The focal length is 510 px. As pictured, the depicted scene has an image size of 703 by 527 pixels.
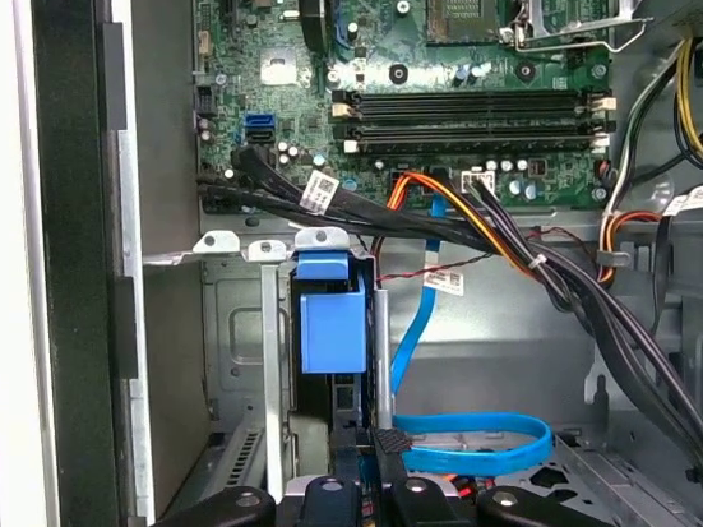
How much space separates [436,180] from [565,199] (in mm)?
94

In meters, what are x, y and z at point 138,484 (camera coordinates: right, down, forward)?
(-0.068, 0.070, 0.158)

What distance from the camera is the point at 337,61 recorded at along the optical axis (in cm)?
29.9

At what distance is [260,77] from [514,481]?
0.27 meters

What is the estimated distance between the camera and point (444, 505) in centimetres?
10.8

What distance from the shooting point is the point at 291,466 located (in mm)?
175

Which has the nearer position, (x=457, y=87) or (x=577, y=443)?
(x=457, y=87)

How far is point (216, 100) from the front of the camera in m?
0.30

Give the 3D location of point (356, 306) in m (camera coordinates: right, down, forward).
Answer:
(0.002, 0.014, 0.167)

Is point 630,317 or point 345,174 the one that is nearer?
point 630,317

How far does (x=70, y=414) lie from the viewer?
0.489 feet

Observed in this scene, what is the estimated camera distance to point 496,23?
299 mm

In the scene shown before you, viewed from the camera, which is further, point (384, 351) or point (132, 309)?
point (384, 351)

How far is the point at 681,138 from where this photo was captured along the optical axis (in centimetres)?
28.5

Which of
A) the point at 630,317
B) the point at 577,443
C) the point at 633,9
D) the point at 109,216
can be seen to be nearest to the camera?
the point at 109,216

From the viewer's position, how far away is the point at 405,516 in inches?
4.08

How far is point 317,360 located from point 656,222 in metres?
0.20

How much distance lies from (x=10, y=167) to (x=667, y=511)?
42.0 cm

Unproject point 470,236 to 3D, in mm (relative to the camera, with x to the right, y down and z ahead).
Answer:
(59, -14, 257)

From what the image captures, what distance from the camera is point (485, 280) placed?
32.8 cm

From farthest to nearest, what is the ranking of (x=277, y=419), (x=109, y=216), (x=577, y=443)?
1. (x=577, y=443)
2. (x=277, y=419)
3. (x=109, y=216)

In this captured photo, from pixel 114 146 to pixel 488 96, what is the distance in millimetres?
221

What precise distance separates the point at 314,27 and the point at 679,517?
292mm
